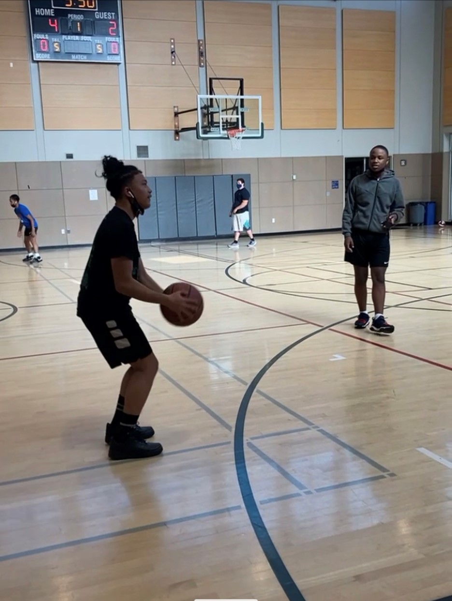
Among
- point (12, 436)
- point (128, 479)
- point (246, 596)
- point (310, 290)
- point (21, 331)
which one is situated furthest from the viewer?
point (310, 290)

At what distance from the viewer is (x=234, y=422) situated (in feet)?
12.6

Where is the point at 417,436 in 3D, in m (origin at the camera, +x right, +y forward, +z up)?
(1.13, 3.49, -0.80)

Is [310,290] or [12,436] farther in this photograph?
[310,290]

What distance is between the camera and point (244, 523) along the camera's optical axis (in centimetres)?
262

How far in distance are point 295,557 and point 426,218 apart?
73.0 feet

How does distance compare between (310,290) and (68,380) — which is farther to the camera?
(310,290)

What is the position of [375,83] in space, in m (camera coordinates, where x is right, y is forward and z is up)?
(5.48, 21.67, 7.95)

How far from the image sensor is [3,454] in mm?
3459

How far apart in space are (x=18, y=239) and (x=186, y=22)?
8.78 m

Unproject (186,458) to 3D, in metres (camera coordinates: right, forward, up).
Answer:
(-0.22, 3.33, -0.89)

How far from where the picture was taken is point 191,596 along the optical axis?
7.01ft

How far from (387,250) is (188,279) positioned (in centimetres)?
537

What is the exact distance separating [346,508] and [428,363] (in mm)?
2525

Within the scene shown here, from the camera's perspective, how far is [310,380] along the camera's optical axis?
4652 millimetres

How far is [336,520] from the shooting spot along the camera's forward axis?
2.62 metres

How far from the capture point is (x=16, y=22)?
1731 cm

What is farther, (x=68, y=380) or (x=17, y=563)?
(x=68, y=380)

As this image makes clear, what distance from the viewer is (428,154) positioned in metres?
23.0

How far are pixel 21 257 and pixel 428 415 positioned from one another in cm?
1469

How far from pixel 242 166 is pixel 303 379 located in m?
16.9

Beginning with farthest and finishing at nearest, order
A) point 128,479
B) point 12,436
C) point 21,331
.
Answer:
point 21,331, point 12,436, point 128,479

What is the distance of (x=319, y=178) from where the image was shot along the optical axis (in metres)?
21.6
